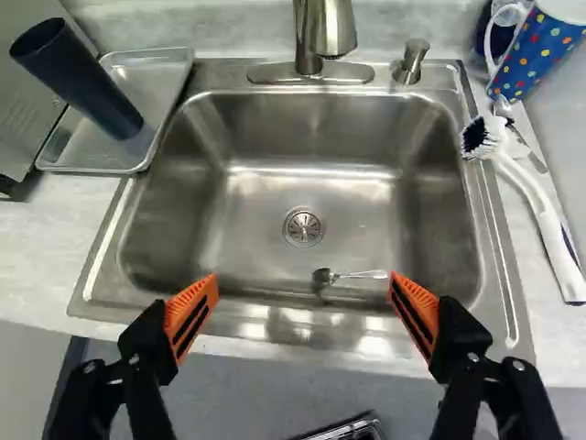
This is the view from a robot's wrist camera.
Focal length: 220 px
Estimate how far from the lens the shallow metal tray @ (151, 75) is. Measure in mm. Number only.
484
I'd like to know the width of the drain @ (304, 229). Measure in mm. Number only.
107
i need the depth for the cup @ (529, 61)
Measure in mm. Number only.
320
